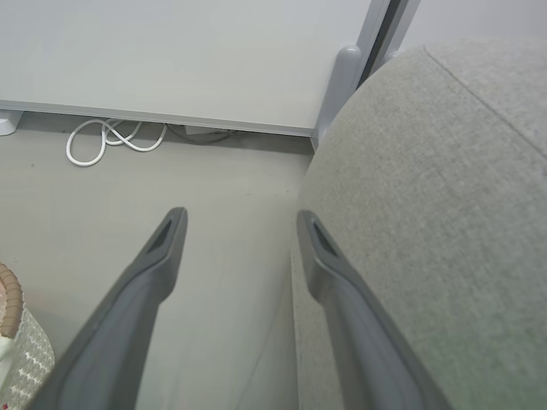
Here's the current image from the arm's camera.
I want the one farther from the camera, the surface at (408,78) or the surface at (228,136).
the surface at (228,136)

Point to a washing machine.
not in the image

At which pixel can you see the basket, and how far away, in m?
(10,285), 0.20 m

